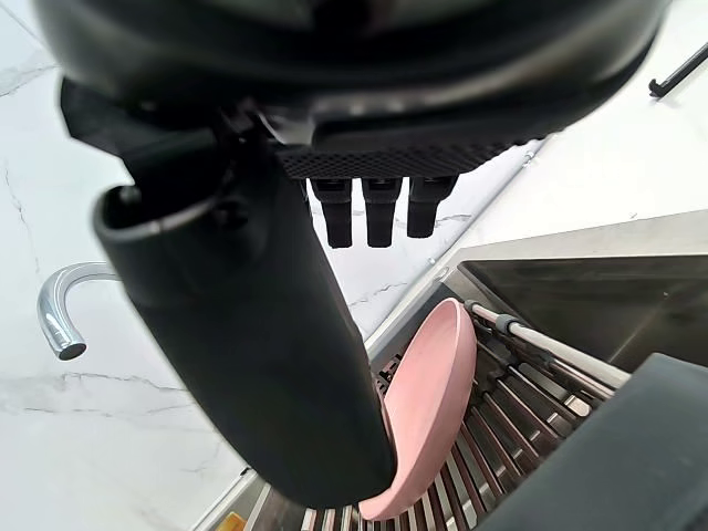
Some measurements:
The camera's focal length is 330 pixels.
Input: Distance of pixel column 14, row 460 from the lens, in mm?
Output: ~463 mm.
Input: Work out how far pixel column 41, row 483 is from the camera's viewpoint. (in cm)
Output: ~49.0 cm.
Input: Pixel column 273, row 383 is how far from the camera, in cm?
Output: ~6.2 cm.
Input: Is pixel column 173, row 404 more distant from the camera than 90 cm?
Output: No.
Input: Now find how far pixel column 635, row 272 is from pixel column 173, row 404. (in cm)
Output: ~59.4 cm.
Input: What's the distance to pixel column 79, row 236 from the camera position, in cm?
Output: ~44.8 cm.
